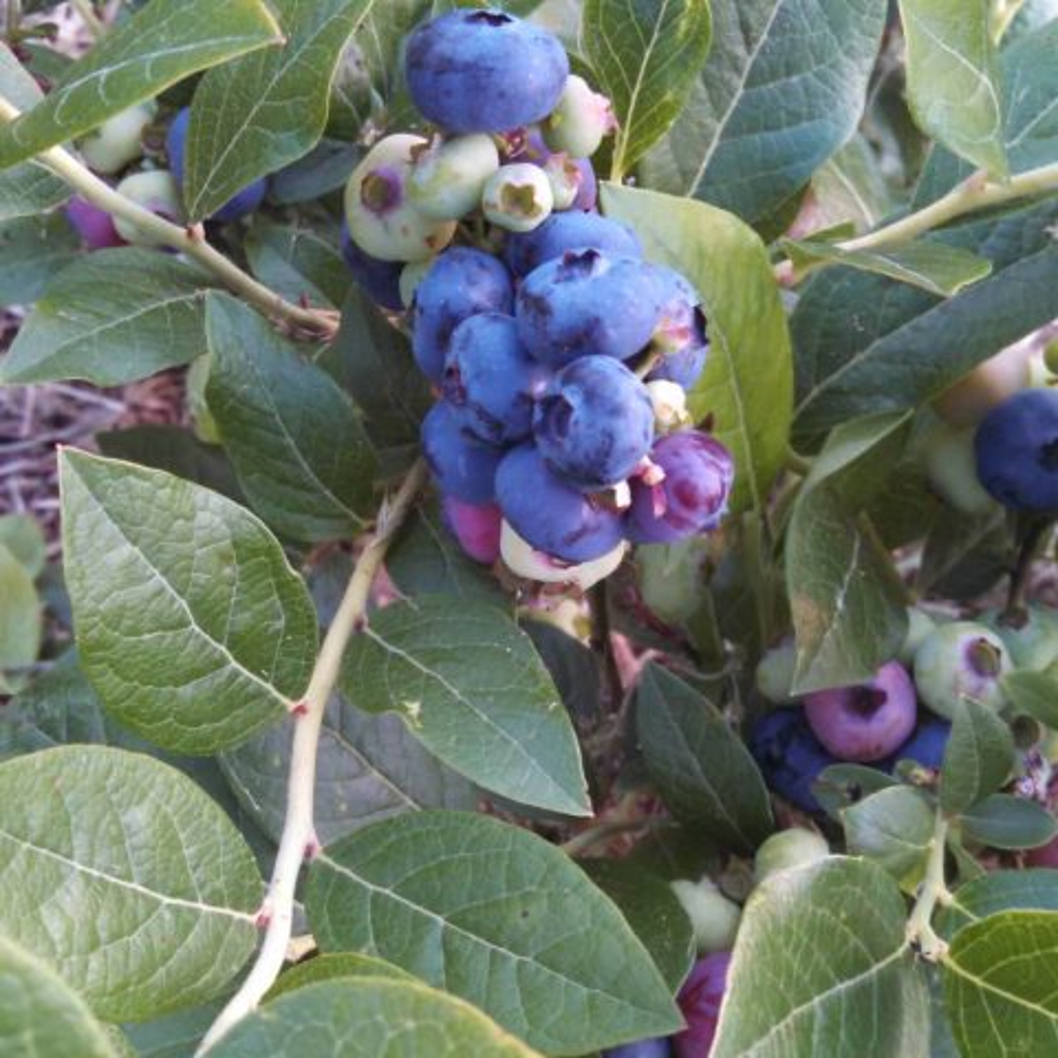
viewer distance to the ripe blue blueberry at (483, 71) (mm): 215
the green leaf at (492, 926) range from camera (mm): 216
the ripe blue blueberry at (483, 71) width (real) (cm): 1.6
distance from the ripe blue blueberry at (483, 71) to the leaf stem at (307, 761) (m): 0.073
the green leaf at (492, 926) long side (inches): 1.5
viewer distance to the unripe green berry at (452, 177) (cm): 22.0
